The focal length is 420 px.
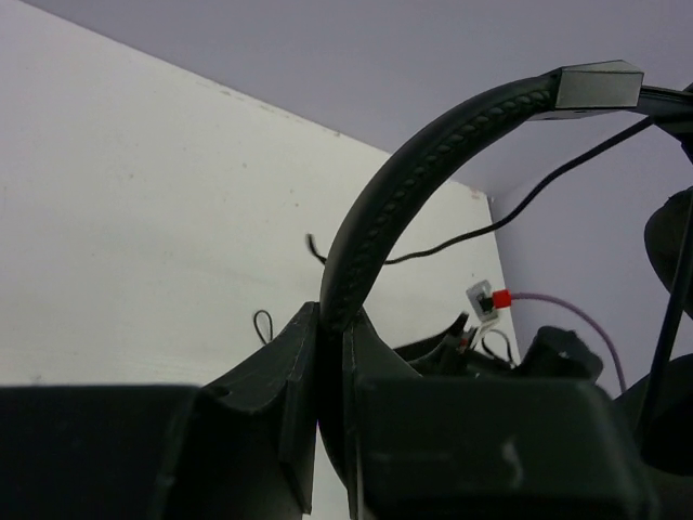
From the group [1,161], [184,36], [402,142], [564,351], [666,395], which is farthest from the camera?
[402,142]

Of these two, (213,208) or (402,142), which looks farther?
(402,142)

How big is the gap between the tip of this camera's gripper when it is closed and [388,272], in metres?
0.647

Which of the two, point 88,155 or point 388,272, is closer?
point 88,155

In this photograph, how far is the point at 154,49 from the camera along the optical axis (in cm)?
68.8

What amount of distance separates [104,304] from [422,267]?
0.561m

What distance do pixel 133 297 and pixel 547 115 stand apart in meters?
0.539

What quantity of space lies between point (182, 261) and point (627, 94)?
1.856 feet

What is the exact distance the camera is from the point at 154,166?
0.621m

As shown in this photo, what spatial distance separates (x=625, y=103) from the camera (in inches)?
4.74

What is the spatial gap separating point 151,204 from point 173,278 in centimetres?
11.5

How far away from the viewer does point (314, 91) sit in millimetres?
778

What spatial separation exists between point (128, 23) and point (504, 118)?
74.0 cm

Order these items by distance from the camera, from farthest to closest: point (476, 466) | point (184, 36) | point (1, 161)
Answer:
point (184, 36)
point (1, 161)
point (476, 466)

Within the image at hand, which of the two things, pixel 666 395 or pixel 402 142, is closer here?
pixel 666 395

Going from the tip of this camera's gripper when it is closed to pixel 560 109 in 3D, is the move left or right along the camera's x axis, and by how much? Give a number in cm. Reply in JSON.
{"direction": "right", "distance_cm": 6.5}

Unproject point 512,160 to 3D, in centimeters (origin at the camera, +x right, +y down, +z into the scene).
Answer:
(37.7, -24.2, 97.2)

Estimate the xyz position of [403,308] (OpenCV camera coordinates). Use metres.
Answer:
(0.099, 0.078, 0.777)

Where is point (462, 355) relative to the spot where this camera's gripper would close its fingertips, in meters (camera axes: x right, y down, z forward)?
(0.134, 0.085, 0.328)

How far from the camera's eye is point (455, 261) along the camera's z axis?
91.1 centimetres

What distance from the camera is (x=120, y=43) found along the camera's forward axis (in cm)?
66.9

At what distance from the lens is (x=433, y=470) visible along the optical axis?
0.101 feet

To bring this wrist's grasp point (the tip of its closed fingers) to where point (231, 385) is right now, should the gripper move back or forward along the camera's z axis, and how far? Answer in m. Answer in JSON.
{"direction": "back", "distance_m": 0.070}

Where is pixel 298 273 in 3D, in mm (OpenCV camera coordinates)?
(-82, 13, 684)

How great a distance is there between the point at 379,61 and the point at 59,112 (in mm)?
497

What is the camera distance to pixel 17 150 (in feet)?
1.730

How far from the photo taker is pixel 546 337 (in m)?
0.446
